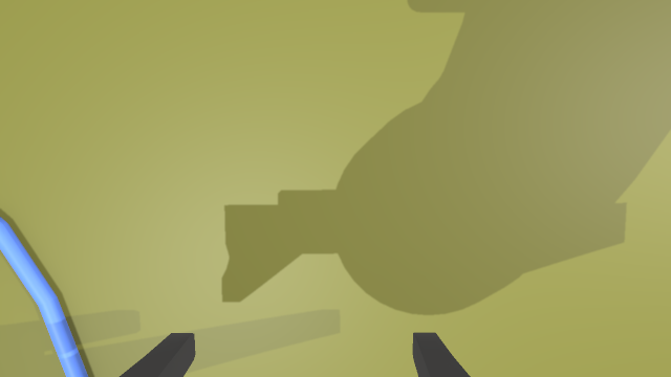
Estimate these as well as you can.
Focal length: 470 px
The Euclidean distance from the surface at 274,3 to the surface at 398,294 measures 12 cm.
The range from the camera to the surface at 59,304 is 19 cm.
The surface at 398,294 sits 19 cm from the camera.
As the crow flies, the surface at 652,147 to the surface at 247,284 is 16 cm.
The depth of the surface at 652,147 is 18 cm.
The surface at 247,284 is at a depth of 19 cm.
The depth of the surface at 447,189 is 18 cm.
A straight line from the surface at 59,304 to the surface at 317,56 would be 14 cm long.
